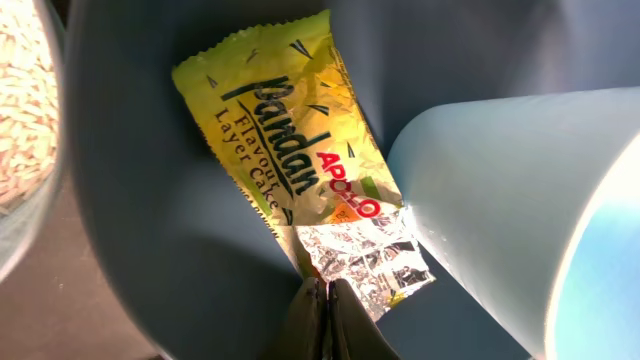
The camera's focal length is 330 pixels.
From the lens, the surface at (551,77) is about 6 inches away.
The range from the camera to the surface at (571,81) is 6 inches.
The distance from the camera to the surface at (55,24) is 3 inches.
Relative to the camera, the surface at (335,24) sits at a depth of 5 inches.
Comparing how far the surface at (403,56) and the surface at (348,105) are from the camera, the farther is the surface at (403,56).
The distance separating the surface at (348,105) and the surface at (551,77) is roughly 4 inches.
